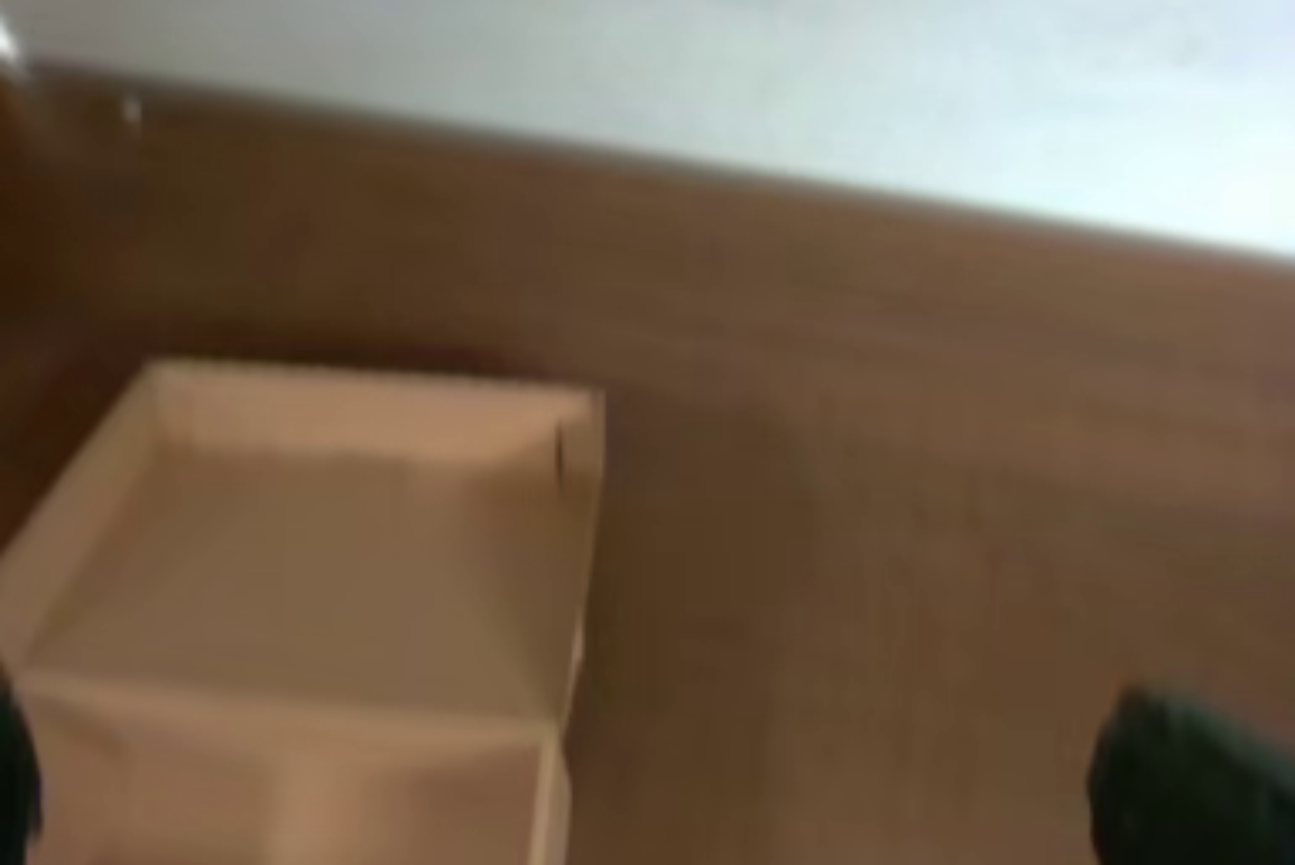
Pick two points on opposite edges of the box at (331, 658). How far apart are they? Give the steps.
Actual size ≈ 25.6 cm
Opposite edges: (1, 658), (576, 658)
Apparent size = 576 − 1 = 575 px
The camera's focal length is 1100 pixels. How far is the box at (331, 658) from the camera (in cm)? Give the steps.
Distance = focal length × actual size / apparent size = 1100 × 25.6 / 575 = 49.0 cm
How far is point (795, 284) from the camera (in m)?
0.579
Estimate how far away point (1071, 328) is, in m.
0.554
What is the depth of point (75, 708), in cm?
47.3
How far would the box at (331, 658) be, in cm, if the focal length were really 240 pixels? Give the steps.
Distance = focal length × actual size / apparent size = 240 × 25.6 / 575 = 10.7 cm
